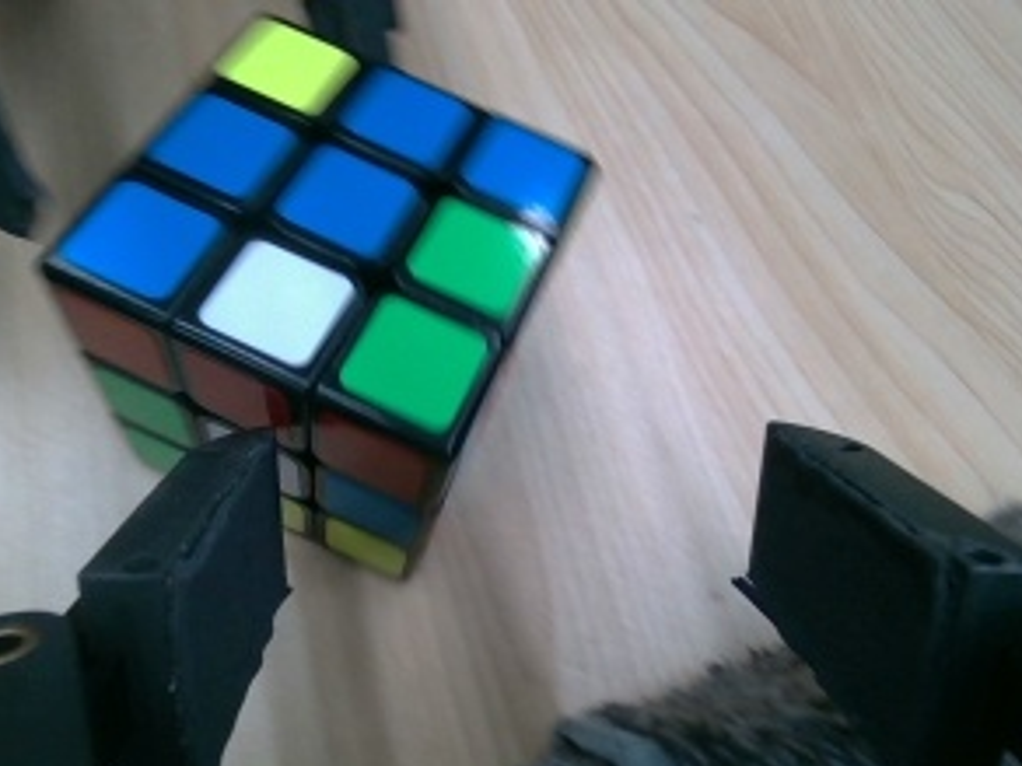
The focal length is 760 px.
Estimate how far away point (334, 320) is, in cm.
9.4
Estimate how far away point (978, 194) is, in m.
0.212
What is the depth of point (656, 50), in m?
0.215
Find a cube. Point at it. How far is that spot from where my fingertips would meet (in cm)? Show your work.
Where the fingertips would meet: at (514, 463), depth: about 11.2 cm
Cube: at (309, 264), depth: about 9.6 cm
Forward = object depth - fingertip depth = 9.6 - 11.2 = -1.6 cm
Right of the fingertips: about -2.7 cm
Down from the fingertips: about -2.6 cm
Straight-line distance = sqrt(forward^2 + right^2 + down^2) = sqrt((-1.6)^2 + (-2.7)^2 + (-2.6)^2) = 4.1 cm
